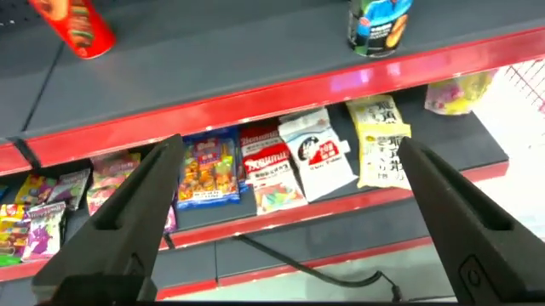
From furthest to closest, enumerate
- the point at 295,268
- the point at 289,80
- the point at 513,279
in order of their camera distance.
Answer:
the point at 295,268, the point at 289,80, the point at 513,279

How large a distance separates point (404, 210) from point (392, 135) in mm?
428

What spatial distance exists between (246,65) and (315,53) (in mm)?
89

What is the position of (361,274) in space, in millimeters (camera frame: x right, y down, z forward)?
(333, 441, 1043)

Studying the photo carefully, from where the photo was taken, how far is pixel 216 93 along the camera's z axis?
0.339 meters

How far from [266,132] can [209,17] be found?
0.381 metres

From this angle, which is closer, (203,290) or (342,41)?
(342,41)

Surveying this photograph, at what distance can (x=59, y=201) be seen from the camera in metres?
0.762

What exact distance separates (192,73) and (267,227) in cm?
43.0

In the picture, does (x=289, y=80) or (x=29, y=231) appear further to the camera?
(x=29, y=231)

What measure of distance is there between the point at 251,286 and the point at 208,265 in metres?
0.179

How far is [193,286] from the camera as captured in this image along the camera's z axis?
3.253 feet

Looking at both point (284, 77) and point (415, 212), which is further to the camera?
point (415, 212)

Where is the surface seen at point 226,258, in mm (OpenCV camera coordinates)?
(-166, 372, 1012)

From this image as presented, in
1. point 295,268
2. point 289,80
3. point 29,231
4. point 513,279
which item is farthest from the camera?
point 295,268

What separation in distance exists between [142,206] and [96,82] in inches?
15.11

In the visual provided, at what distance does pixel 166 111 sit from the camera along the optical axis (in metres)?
0.340

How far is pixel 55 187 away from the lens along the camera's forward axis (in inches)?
31.41

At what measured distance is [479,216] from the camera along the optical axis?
87 mm

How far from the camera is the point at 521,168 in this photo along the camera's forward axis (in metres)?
1.182

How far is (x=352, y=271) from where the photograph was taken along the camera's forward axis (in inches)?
41.36

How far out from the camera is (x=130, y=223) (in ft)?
0.260

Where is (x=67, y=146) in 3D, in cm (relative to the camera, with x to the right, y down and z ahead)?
(-26.3, -1.3, 35.5)
